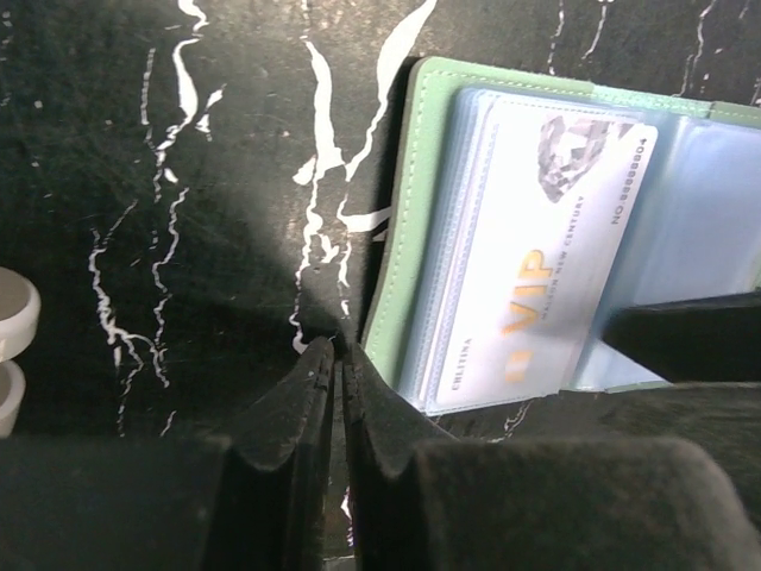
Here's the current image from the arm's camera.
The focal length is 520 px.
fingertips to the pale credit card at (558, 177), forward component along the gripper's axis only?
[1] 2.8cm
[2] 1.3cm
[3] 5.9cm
[1] 2.8cm
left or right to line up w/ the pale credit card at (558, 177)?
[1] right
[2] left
[1] right
